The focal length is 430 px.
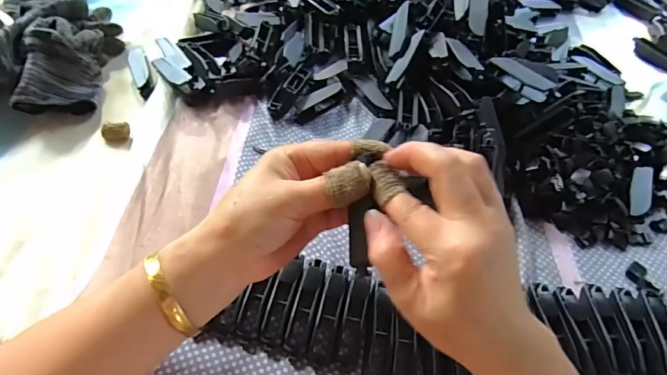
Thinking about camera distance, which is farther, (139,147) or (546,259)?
(139,147)

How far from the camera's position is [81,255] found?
0.353m

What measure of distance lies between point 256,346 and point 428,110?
0.268 metres

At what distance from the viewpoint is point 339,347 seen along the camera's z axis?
0.308 m

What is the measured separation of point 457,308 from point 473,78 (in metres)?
0.276

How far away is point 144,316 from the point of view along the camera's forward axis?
0.244 m

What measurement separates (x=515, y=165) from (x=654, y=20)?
1.405 ft

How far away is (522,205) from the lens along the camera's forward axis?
39.0 cm

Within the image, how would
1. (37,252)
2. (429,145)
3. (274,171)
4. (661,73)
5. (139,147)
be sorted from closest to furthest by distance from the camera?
(429,145), (274,171), (37,252), (139,147), (661,73)

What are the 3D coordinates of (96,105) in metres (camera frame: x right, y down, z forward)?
(-0.238, -0.082, 0.439)

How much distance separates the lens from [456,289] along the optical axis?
21.0cm

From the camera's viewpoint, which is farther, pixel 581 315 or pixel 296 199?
pixel 581 315

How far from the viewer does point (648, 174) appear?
411 millimetres

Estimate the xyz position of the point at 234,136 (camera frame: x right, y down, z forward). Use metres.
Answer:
(-0.098, -0.051, 0.430)

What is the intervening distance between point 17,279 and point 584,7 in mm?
759

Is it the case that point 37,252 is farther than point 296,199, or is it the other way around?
point 37,252

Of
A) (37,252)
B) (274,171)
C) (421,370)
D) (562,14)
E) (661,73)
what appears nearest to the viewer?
(274,171)

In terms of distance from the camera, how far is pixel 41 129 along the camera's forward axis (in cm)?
42.6

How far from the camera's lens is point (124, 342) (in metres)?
0.242

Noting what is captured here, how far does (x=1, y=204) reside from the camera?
0.373m

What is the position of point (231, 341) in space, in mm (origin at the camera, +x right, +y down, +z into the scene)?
(-74, 111, 310)

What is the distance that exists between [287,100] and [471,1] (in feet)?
0.748

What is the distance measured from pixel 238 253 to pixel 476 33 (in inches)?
13.64
